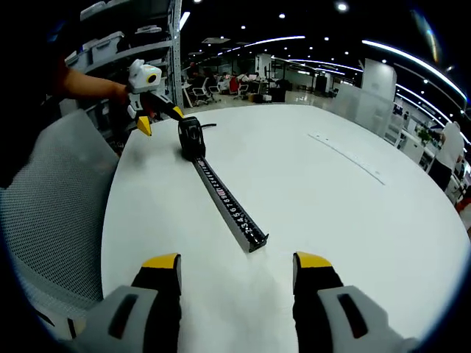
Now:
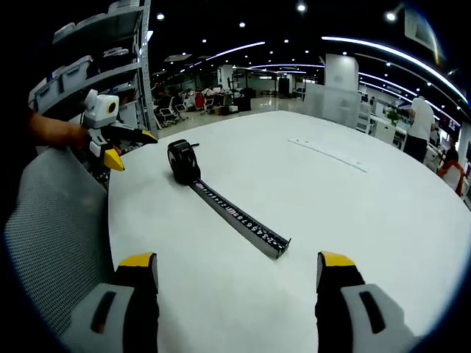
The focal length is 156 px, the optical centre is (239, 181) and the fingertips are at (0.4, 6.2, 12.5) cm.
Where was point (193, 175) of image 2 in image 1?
[198, 152]
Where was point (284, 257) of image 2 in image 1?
[259, 252]
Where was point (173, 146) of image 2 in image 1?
[182, 122]
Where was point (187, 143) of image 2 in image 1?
[196, 120]
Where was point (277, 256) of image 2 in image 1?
[249, 249]
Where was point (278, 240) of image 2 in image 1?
[256, 233]
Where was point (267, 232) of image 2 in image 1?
[248, 221]
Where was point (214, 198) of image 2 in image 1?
[209, 177]
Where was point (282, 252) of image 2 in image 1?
[256, 247]
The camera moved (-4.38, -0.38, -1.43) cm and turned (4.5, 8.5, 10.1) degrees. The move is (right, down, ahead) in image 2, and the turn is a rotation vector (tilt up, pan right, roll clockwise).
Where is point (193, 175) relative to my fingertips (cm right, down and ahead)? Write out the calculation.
Same point in image 1: (198, 152)
Lens distortion: small
Corrected for the turn = (198, 152) rotated by (-4.5, -8.5, -10.1) degrees = (169, 173)
Parallax in x = 169 - 193 = -24 px
Pixels from centre = 169 - 239 = -70 px
Depth = (focal length × move right - pixels from centre × move ahead) / parallax = (156 × (-4.38) - (-70) × (-1.43)) / (-24) = (-683.28 - 100.1) / (-24) = -783.38 / (-24) = 32.6 cm
Right of the camera ≈ -9.8 cm
Down from the camera ≈ -1.4 cm
Offset = (right, down, depth) - fingertips = (-9.8, -1.4, 32.6) - (0.4, 6.2, 12.5) = (-10.2, -7.6, 20.1) cm
If I closed now, would that point be between the fingertips? no
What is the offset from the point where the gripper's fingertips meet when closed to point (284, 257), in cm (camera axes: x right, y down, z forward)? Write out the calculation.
Same point in image 1: (259, 252)
Lens distortion: too large to triangulate
Depth ≈ 18.0 cm
Right of the camera ≈ 5.9 cm
Down from the camera ≈ 9.9 cm
Offset = (right, down, depth) - fingertips = (5.9, 9.9, 18.0) - (0.4, 6.2, 12.5) = (5.5, 3.7, 5.5) cm
If I closed now, would that point be between the fingertips? no
